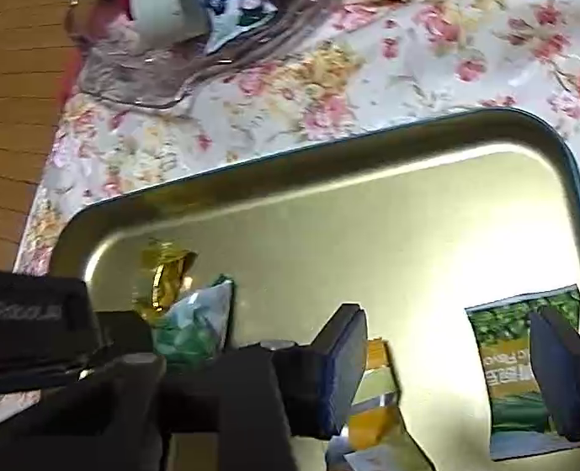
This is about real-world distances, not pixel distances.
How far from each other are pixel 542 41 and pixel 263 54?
0.514ft

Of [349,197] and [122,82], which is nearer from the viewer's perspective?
[349,197]

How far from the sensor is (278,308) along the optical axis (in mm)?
324

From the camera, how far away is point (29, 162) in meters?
0.965

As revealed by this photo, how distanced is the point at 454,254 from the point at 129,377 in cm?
22.4

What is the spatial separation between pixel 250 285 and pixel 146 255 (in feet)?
0.223

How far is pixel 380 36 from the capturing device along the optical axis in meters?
0.315

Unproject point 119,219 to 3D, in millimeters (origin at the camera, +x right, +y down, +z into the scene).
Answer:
(-107, -8, 379)

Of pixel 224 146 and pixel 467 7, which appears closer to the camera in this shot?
pixel 467 7

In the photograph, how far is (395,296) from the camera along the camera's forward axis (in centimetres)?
29.7

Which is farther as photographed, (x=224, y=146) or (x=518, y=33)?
(x=224, y=146)

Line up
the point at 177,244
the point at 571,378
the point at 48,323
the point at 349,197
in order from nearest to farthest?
the point at 571,378
the point at 48,323
the point at 349,197
the point at 177,244

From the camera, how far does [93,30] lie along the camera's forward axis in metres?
0.434

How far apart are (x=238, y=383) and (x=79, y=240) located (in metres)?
0.320

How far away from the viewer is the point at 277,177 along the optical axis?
1.105 ft

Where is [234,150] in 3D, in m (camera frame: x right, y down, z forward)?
(-0.033, -0.049, 0.365)

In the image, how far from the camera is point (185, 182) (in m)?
0.340

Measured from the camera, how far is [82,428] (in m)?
0.082

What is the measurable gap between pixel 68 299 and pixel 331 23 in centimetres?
25.8

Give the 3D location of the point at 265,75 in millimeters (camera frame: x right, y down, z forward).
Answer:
(-15, -88, 341)

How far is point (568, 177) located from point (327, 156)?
0.121m

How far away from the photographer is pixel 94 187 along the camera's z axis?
402 mm

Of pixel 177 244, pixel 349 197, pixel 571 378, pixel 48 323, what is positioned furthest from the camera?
pixel 177 244
